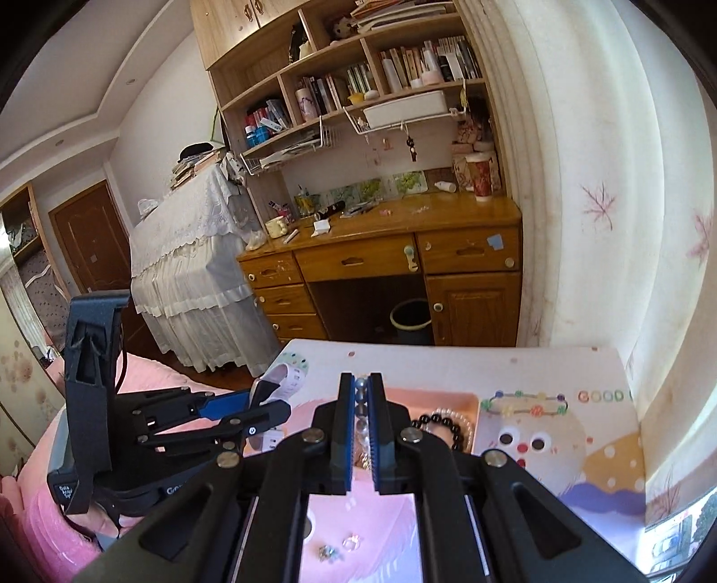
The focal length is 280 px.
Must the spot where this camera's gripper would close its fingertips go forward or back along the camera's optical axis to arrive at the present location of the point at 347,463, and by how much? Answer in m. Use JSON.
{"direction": "back", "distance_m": 0.060}

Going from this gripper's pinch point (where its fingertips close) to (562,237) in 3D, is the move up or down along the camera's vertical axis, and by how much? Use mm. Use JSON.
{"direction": "up", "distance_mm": 143}

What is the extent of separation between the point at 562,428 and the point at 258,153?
1.48 m

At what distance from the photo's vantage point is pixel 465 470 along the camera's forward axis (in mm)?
64

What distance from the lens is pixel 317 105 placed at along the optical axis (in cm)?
95.7

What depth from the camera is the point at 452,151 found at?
3.310 ft

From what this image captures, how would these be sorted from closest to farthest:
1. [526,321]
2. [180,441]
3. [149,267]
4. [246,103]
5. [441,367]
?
1. [180,441]
2. [441,367]
3. [526,321]
4. [246,103]
5. [149,267]

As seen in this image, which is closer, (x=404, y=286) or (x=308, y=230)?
(x=308, y=230)

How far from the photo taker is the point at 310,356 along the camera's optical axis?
0.54 metres

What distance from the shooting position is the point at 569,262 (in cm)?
31.3

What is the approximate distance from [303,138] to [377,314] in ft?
3.51

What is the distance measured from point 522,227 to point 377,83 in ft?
2.41

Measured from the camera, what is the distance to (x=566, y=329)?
1.183 feet

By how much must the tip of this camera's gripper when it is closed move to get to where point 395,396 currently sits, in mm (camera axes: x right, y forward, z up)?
(49, 243, -86)

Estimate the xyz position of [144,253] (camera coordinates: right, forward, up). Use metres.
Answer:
(-1.674, 1.614, 0.432)

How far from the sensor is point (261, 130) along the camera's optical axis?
1.05 meters

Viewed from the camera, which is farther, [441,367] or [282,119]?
[282,119]

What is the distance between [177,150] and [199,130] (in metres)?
0.30

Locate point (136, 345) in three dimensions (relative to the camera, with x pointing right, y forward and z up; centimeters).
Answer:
(-263.0, 243.1, -43.4)

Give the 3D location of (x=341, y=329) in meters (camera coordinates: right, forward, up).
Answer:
(-0.089, 1.372, -0.101)

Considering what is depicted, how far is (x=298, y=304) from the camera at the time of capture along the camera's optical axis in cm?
122.4

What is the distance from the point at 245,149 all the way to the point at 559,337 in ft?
4.81

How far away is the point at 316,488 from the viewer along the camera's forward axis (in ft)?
0.21

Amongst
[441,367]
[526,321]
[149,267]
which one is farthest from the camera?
[149,267]

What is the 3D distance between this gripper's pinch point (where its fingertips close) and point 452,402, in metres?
0.26

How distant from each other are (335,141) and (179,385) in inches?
49.14

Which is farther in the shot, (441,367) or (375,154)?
(375,154)
